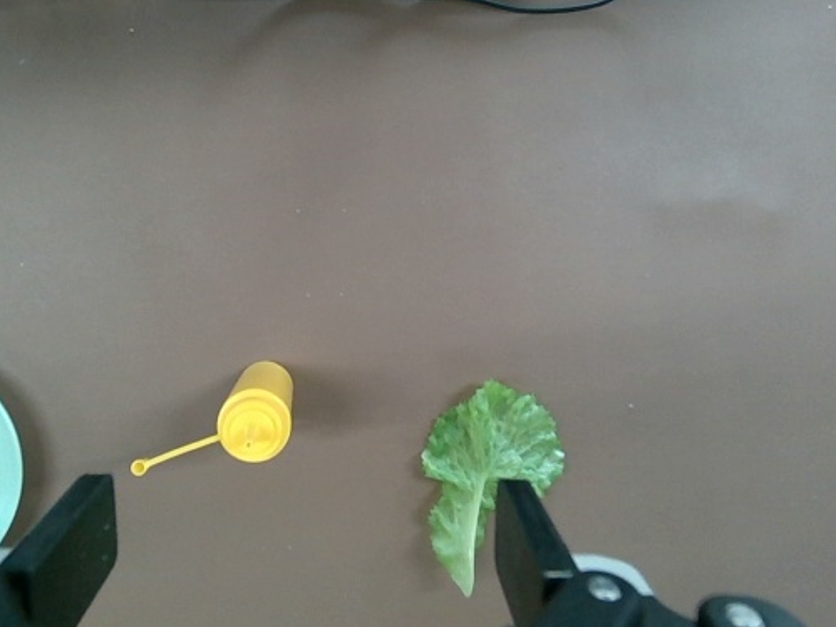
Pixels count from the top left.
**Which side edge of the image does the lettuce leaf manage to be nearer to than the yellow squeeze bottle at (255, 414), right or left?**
Right.

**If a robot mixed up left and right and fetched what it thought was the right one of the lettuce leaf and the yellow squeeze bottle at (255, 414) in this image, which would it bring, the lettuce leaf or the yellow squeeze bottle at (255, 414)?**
The yellow squeeze bottle.

